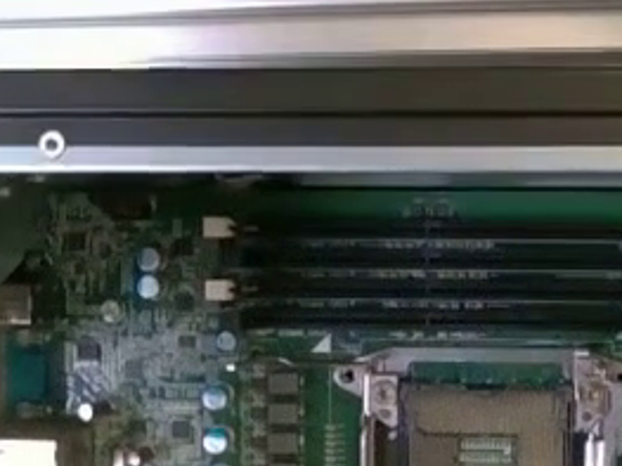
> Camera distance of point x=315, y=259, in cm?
The depth is 32cm.
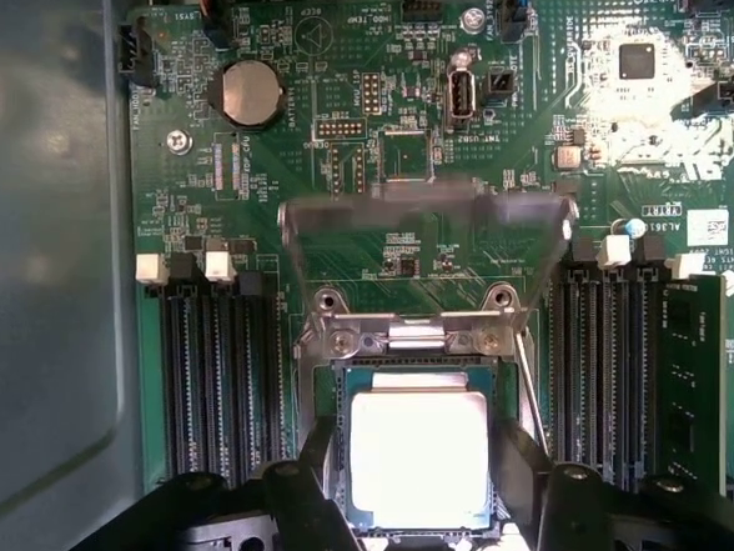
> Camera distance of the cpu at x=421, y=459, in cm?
The depth is 15cm.
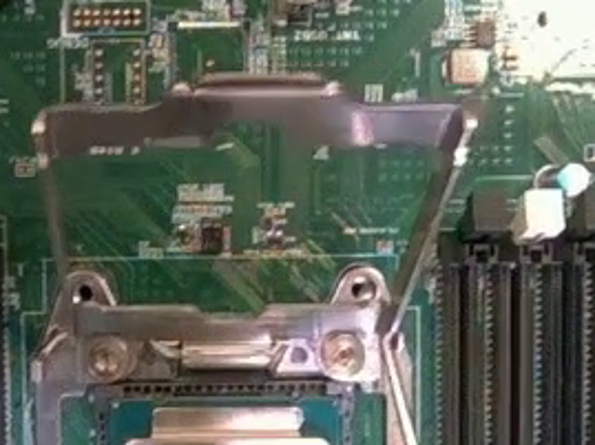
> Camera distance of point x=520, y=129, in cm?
The depth is 19cm.
